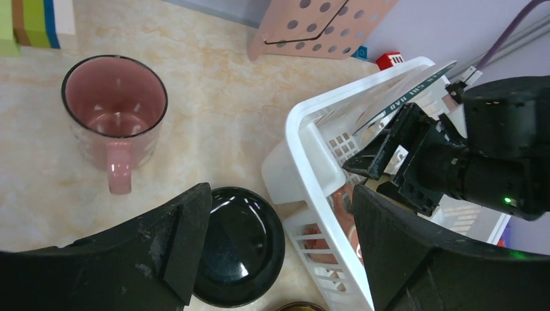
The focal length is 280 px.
To reach the black plate @ (243, 249), the pink ghost-printed ceramic mug @ (113, 91) would have to move horizontally in the image, toward the right.
Vertical direction in the photo, the black plate @ (243, 249) to the pink ghost-printed ceramic mug @ (113, 91): up.
